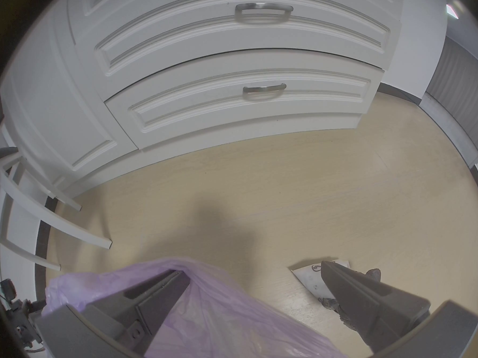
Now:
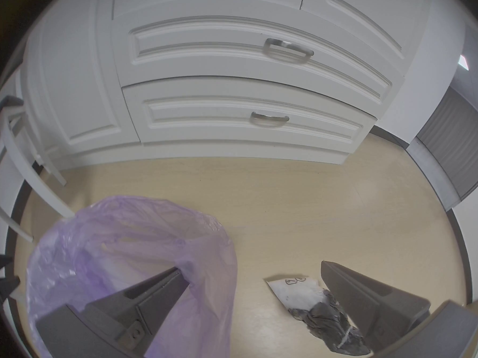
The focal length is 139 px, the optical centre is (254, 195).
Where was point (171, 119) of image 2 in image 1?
[161, 117]
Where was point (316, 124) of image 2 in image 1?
[318, 86]
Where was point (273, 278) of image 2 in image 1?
[298, 265]
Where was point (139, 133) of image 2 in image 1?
[135, 141]
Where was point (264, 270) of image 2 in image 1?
[287, 258]
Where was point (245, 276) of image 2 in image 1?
[267, 267]
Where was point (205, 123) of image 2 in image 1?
[197, 112]
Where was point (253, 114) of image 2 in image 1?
[245, 89]
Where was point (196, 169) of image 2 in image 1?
[200, 162]
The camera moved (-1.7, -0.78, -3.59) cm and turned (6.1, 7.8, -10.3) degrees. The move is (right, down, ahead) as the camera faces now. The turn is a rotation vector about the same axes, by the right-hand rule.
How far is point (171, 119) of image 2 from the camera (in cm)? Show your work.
In image 1: (161, 117)
Lens distortion: too large to triangulate
Depth by eye ≈ 31.9 cm
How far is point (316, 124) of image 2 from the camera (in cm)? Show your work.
In image 1: (318, 86)
Lens distortion: too large to triangulate
Depth by eye ≈ 38.7 cm
